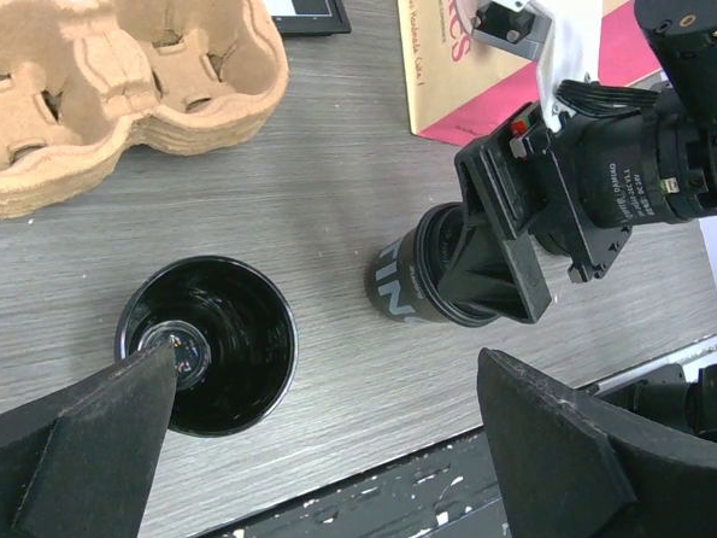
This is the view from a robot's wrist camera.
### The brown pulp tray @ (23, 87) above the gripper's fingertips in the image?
yes

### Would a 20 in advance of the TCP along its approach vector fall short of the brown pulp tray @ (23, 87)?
no

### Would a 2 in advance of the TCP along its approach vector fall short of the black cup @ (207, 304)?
yes

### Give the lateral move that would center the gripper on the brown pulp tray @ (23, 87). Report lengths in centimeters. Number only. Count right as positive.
-17.4

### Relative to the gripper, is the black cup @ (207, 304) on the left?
yes

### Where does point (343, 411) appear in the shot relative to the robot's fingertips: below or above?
below

